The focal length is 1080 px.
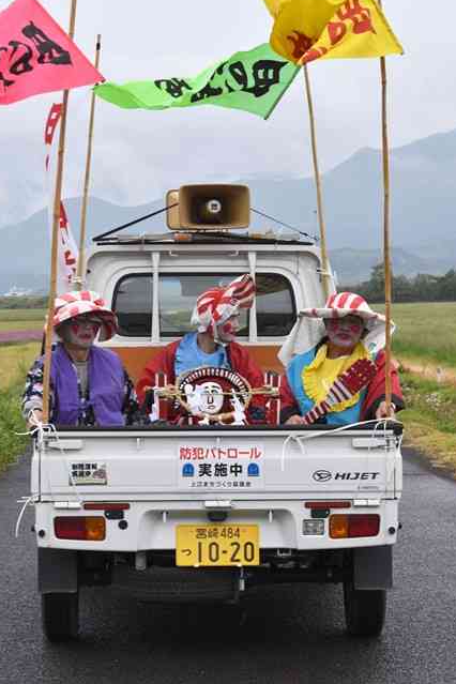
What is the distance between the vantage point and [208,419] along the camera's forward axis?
589 cm

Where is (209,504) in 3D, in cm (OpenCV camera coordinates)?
(-8, 73, 484)

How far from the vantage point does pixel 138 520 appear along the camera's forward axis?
4.86 m

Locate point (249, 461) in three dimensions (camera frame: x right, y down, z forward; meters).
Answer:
(0.10, 0.54, 4.85)

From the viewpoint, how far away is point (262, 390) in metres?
6.06

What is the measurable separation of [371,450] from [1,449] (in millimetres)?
8321

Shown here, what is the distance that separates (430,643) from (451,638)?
0.14m

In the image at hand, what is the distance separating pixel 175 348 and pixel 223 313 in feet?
1.35

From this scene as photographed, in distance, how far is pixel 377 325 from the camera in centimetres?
590

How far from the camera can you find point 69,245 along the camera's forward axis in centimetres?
892

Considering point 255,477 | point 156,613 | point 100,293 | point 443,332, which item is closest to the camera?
point 255,477

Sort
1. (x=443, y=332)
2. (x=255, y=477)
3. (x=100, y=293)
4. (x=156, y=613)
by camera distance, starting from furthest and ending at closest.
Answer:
(x=443, y=332) > (x=100, y=293) > (x=156, y=613) > (x=255, y=477)

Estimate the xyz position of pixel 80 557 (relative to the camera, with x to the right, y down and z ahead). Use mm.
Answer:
(-713, 1042, 5244)

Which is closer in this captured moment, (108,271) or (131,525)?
(131,525)

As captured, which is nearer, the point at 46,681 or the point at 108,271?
the point at 46,681

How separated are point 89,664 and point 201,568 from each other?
29.9 inches

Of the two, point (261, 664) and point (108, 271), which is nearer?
point (261, 664)

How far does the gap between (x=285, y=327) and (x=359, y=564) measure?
308 cm

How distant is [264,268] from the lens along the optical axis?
779 centimetres

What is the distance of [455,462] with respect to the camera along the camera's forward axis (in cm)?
1204

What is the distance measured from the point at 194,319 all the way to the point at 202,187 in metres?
1.98

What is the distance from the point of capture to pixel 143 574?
5069 millimetres

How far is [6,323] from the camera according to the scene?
5741cm
